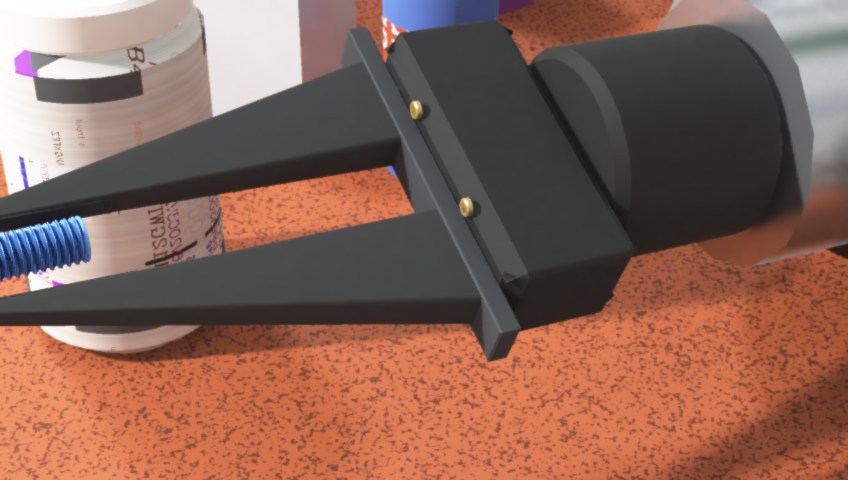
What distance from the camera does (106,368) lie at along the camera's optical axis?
0.468 m

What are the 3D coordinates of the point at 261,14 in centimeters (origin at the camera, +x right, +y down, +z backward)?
(-6.4, -8.9, -56.0)

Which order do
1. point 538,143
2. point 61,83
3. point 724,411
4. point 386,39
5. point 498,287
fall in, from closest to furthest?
point 498,287 → point 538,143 → point 61,83 → point 724,411 → point 386,39

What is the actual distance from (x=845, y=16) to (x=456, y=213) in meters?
0.126

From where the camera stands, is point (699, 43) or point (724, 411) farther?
point (724, 411)

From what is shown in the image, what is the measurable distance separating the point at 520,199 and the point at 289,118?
6.5 cm

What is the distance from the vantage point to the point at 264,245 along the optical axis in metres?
0.351

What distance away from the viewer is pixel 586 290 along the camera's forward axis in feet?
1.211

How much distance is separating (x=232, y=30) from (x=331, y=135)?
0.209 metres

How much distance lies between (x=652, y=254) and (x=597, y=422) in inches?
3.84

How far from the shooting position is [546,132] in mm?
382

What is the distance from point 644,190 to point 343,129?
81 mm

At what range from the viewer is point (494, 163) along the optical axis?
371mm

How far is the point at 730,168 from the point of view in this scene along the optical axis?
385 millimetres

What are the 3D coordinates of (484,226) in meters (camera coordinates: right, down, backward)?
(0.015, -0.003, -0.362)

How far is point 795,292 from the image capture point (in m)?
0.504

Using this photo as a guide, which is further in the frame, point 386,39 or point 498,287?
point 386,39

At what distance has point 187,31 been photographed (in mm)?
431

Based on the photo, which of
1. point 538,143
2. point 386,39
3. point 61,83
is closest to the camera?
point 538,143

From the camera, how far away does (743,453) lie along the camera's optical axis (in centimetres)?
43.4

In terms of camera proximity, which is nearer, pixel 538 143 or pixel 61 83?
pixel 538 143

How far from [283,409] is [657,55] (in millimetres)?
163

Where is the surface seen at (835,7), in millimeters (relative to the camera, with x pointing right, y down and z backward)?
(115, -65, -399)
